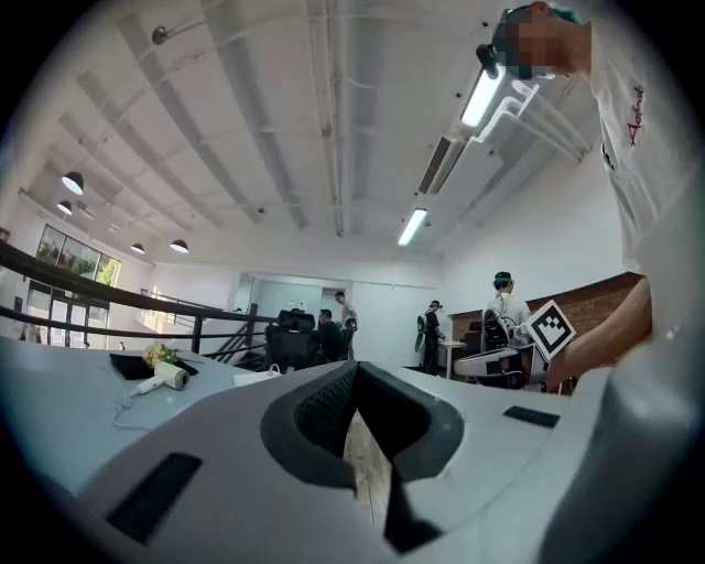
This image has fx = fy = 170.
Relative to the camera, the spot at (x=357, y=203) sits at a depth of 3.38 meters.
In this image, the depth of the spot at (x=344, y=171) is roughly 2.42 meters.
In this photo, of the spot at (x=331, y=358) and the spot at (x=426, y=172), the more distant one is the spot at (x=331, y=358).
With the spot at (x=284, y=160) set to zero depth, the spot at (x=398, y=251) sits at 2.02 meters.
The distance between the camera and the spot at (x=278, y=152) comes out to 2.33 meters.
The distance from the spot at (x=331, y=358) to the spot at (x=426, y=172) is 2.88 meters.
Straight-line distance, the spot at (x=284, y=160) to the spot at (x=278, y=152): 0.19 meters.
